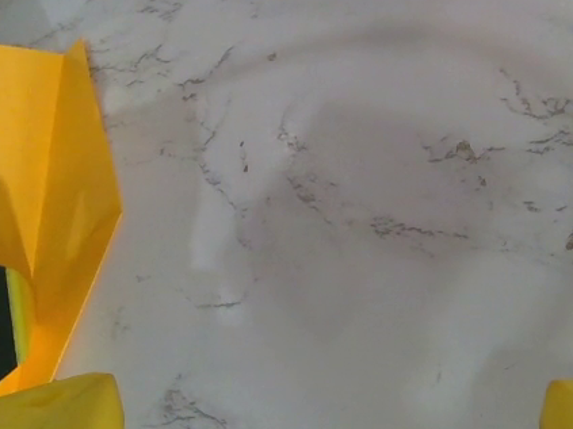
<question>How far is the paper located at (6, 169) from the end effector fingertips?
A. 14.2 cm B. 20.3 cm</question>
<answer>B</answer>
